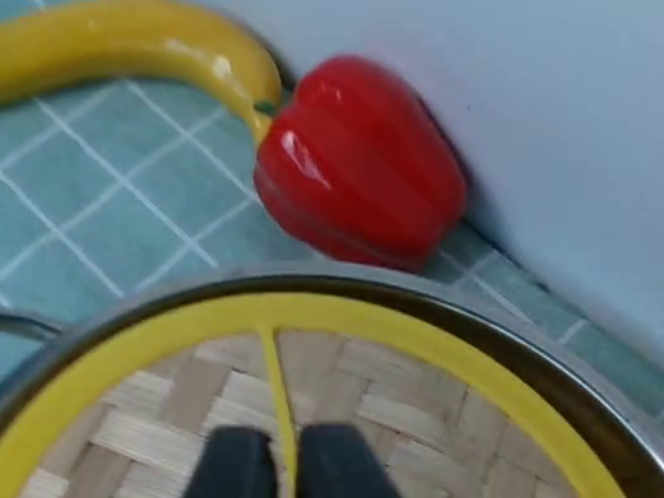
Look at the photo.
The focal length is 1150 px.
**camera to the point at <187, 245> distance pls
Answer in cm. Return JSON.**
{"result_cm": 51.0}

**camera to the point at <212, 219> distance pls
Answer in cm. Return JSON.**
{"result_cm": 51.9}

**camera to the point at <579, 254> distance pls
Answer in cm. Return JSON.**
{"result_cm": 44.7}

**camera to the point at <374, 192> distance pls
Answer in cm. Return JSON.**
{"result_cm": 44.7}

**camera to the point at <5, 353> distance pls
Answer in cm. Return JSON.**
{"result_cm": 47.2}

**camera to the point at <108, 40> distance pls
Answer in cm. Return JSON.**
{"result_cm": 52.9}

